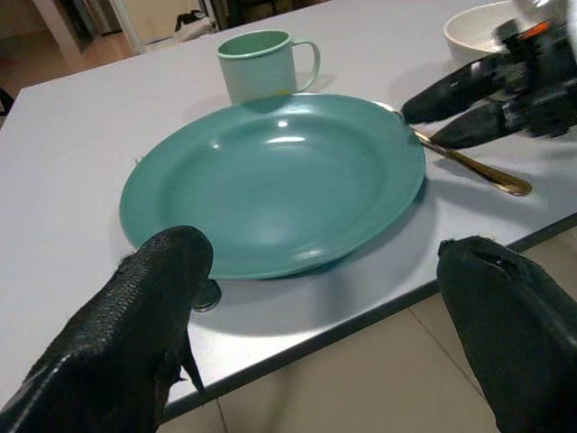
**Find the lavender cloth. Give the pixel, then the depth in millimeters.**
lavender cloth not visible

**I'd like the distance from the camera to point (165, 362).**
71 mm

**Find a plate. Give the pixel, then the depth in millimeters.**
(270, 180), 319 mm

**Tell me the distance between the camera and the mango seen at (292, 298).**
mango not visible

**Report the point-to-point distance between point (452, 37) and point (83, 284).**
428 mm

